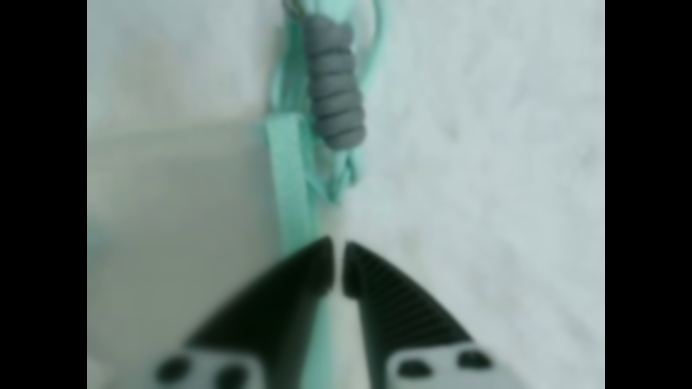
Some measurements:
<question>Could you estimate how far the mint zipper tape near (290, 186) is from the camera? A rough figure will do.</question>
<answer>138 millimetres</answer>
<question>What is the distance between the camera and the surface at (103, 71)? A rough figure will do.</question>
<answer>165 millimetres</answer>
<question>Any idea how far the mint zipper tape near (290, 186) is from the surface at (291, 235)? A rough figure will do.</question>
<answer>18 millimetres</answer>
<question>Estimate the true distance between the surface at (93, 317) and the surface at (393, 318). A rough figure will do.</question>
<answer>148 millimetres</answer>
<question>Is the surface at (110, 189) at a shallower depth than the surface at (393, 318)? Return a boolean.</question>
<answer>False</answer>
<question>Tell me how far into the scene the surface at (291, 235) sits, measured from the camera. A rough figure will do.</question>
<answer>137 millimetres</answer>
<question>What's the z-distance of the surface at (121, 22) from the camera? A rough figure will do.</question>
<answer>164 millimetres</answer>
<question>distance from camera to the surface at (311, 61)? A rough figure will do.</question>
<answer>118 millimetres</answer>
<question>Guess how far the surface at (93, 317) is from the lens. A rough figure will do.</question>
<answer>165 millimetres</answer>
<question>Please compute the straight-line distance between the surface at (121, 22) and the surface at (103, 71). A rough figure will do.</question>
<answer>24 millimetres</answer>
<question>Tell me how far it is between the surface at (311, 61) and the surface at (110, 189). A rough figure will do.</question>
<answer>114 millimetres</answer>
